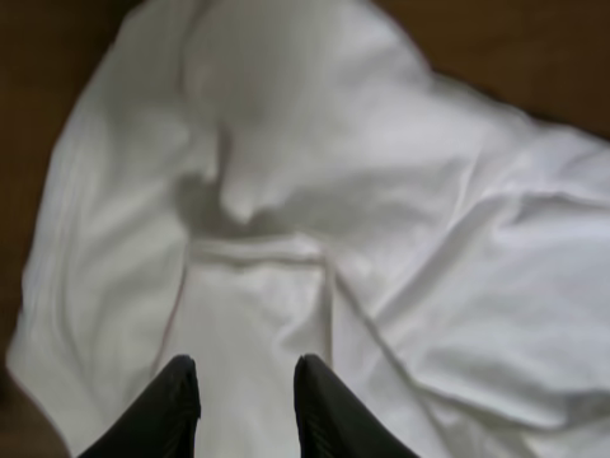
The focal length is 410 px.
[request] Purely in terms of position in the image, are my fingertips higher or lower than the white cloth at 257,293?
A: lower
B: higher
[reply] A
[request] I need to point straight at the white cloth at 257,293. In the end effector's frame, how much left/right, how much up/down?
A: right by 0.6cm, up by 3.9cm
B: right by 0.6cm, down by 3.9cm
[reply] B
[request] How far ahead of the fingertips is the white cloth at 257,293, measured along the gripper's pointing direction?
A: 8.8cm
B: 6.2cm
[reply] A
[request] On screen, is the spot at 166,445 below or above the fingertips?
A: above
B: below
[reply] B
